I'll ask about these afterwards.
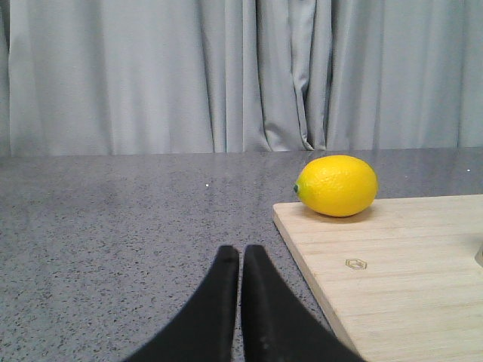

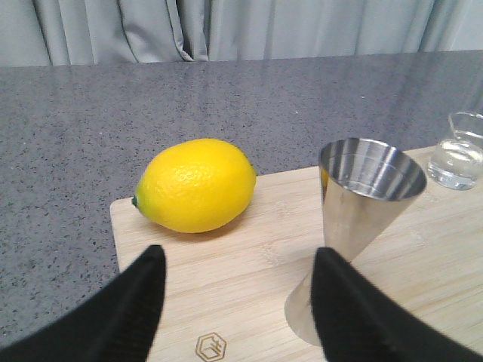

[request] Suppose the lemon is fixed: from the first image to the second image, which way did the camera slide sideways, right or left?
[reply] Right
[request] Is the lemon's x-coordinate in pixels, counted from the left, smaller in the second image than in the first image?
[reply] Yes
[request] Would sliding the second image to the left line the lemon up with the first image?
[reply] No
